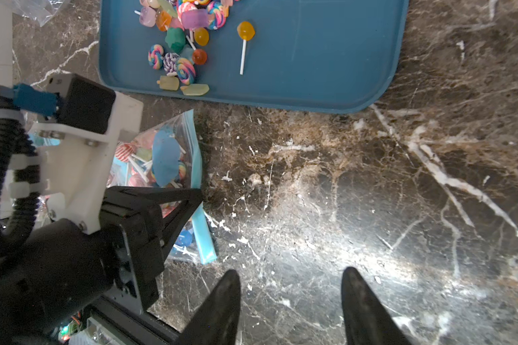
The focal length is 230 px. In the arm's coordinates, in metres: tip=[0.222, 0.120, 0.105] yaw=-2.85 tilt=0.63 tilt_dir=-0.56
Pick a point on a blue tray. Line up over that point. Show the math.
Blue tray: pixel (328, 14)
Going straight down, the gripper lands at: (342, 219)
Offset right in the picture: about -0.011 m
Offset up in the picture: about 0.154 m
Picture right, in the arm's axes = (cos(yaw), sin(yaw)) = (cos(-2.85), sin(-2.85)) = (-0.958, -0.287)
Picture up, in the arm's axes = (-sin(yaw), cos(yaw)) = (0.287, -0.958)
Move = offset right * picture right + offset up * picture up = -0.011 * (-0.958, -0.287) + 0.154 * (0.287, -0.958) = (0.055, -0.144) m
New position = tip + move = (0.222, 0.120) + (0.055, -0.144) = (0.277, -0.024) m
Distance to move = sqrt(0.055^2 + (-0.144)^2) = 0.154 m
Lined up before moving (within 0.02 m)? 0.154 >= 0.02, so no
